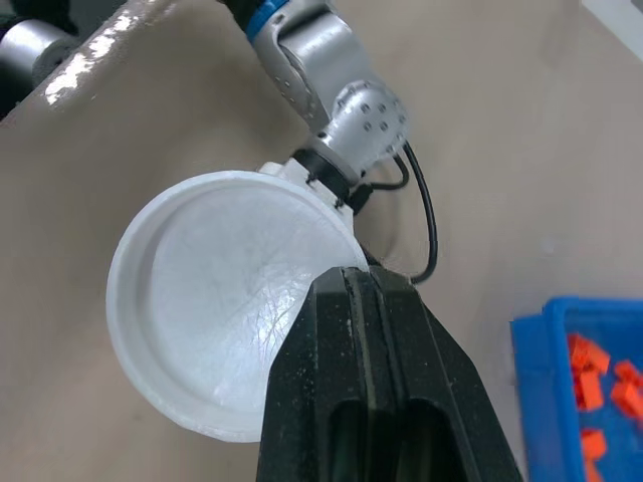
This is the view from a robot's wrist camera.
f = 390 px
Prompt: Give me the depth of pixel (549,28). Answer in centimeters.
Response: 46.8 centimeters

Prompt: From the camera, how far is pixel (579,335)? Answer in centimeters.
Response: 35.4 centimeters

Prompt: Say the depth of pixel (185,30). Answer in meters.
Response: 0.287 meters

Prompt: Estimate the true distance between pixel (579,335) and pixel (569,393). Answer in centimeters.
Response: 7.9 centimeters

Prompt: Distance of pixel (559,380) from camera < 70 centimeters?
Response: Yes

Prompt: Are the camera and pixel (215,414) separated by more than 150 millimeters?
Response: No

